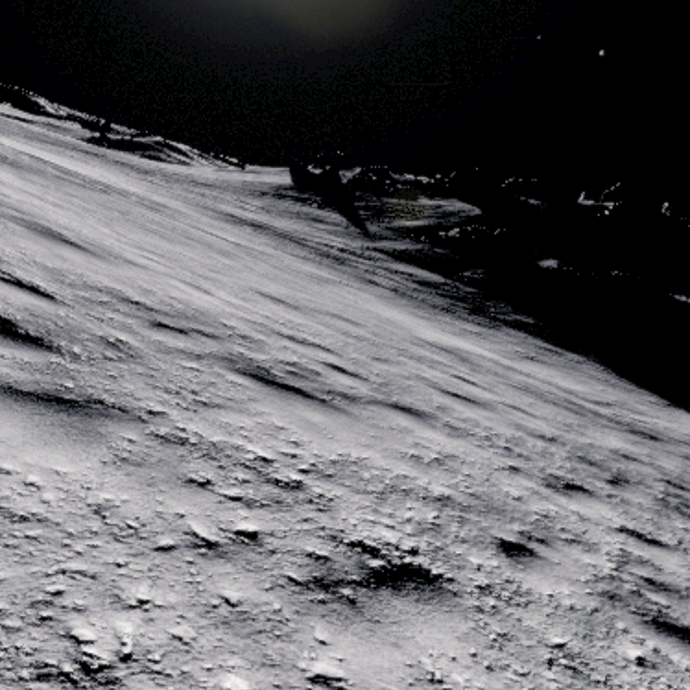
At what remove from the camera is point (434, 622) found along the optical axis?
2.95 metres

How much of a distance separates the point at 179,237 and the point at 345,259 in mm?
12519

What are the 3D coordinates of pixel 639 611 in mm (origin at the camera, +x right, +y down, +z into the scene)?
(2062, 1859, 3951)

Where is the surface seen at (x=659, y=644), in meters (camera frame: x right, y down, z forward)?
(2.00, 1.89, 3.57)

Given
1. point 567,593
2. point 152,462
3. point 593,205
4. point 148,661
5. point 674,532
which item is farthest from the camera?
point 593,205

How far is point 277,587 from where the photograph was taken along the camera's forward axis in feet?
9.09

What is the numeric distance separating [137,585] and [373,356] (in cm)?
763

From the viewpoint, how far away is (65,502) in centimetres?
284

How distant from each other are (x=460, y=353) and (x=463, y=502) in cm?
1069

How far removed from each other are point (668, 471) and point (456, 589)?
8669 mm

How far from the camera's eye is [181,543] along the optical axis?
285 cm

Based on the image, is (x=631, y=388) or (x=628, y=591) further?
(x=631, y=388)

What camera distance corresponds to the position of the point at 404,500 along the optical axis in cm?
438

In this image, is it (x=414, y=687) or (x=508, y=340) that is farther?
(x=508, y=340)

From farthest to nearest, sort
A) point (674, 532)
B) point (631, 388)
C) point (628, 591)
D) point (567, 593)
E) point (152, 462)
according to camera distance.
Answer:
point (631, 388) > point (674, 532) > point (628, 591) > point (567, 593) > point (152, 462)

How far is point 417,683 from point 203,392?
3098mm

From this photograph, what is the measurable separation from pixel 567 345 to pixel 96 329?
68.6 feet

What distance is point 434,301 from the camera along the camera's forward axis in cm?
2355

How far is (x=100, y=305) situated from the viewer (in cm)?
628

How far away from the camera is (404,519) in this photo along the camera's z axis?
13.3 feet

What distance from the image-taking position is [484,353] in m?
17.0

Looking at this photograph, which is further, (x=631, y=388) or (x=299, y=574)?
(x=631, y=388)

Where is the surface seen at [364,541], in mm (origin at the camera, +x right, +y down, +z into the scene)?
(142, 1127, 3516)
